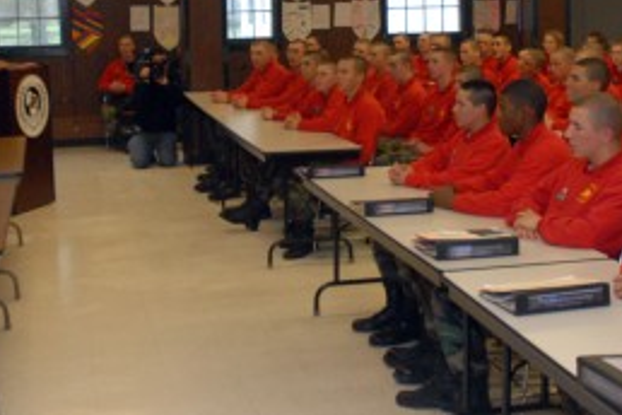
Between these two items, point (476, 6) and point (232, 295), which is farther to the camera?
point (476, 6)

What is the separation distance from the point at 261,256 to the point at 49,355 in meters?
2.10

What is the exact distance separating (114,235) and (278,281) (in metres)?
1.85

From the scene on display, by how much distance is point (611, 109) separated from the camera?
4202 mm

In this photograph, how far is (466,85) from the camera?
560 cm

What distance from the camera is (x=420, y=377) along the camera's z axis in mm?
4898

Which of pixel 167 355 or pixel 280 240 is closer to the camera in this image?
pixel 167 355

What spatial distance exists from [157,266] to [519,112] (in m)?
2.78

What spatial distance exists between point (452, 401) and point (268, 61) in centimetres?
652

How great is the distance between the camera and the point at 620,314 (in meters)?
3.19

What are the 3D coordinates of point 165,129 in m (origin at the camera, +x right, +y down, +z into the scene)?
(-1.44, -0.78, 11.47)

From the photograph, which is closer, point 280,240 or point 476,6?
point 280,240

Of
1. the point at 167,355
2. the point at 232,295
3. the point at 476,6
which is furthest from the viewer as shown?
the point at 476,6

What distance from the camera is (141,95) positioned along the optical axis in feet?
37.5

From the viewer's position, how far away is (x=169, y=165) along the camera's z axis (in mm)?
11443

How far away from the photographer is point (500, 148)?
553 cm

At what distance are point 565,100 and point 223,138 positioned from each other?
9.44ft

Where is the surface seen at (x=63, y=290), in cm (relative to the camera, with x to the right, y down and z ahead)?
(-138, 46, 660)

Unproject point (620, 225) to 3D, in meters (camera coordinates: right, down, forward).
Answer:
(1.13, 0.06, 4.17)

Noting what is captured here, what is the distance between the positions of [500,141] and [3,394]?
2518 millimetres

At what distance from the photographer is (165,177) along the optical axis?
10747 mm

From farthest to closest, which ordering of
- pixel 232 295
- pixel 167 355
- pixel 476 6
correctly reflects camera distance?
pixel 476 6 > pixel 232 295 > pixel 167 355

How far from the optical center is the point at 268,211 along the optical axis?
839cm
